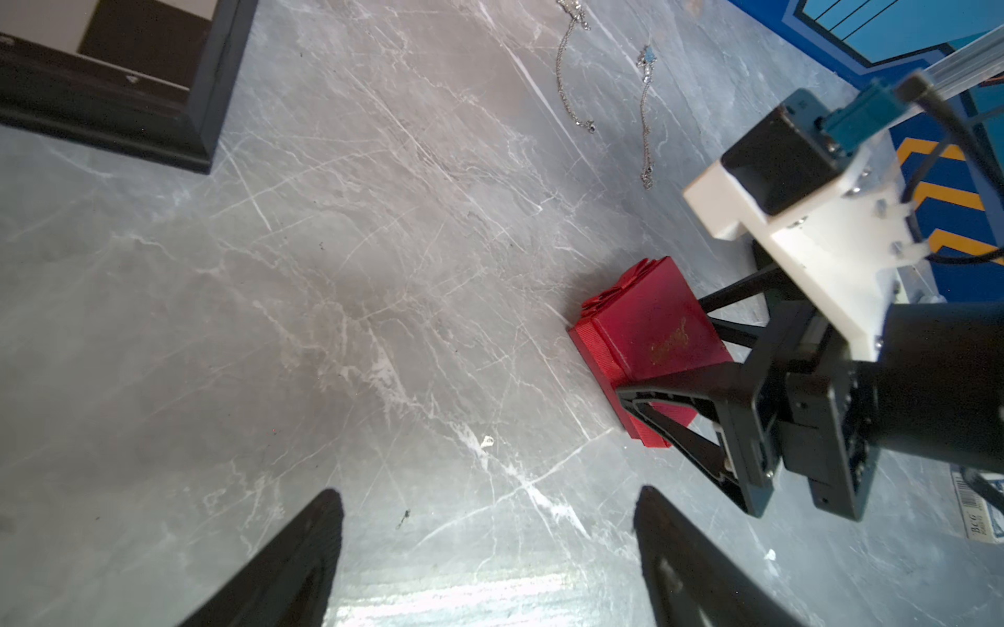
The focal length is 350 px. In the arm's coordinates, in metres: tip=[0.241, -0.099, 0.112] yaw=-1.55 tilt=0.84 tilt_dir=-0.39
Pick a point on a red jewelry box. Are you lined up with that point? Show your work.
Red jewelry box: at (643, 334)
Where the gripper would land, going straight down: (413, 463)
Gap right in the image ≈ 0.128 m
Gap up in the image ≈ 0.066 m
Image right, in the arm's axes = (cos(yaw), sin(yaw)) = (cos(-1.55), sin(-1.55)) = (0.021, -1.000)
Image up, in the arm's axes = (-sin(yaw), cos(yaw)) = (1.000, 0.021)
Move = gap right * image right + gap up * image up = 0.128 * (0.021, -1.000) + 0.066 * (1.000, 0.021) = (0.069, -0.127) m
Goal = tip + move = (0.241, -0.099) + (0.069, -0.127) = (0.310, -0.226) m
Distance to move = sqrt(0.069^2 + (-0.127)^2) = 0.145 m
Lined up (within 0.02 m)? 0.145 >= 0.02, so no
